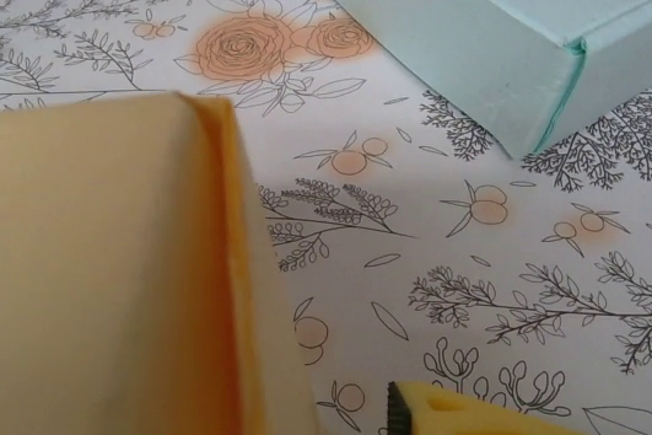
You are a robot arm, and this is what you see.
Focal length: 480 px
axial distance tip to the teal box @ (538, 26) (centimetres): 6.9
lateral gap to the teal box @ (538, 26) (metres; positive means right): 0.056
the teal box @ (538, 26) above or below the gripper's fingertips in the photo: above
